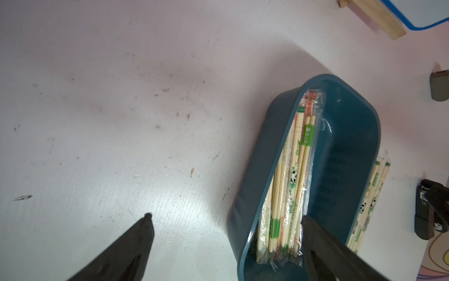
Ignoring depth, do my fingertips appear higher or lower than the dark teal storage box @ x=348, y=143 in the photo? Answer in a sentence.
The fingertips are lower in the photo.
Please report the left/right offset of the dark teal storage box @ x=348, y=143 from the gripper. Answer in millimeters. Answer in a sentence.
The lateral move that lines the hand up with the dark teal storage box @ x=348, y=143 is 195 mm to the right.
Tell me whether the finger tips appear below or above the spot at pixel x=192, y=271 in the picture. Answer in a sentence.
The finger tips appear above the spot at pixel x=192, y=271 in the picture.
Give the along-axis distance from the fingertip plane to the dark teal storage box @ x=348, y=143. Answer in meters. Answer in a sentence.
Depth-wise, along the approach, the dark teal storage box @ x=348, y=143 lies in front of the fingers by 0.155 m.
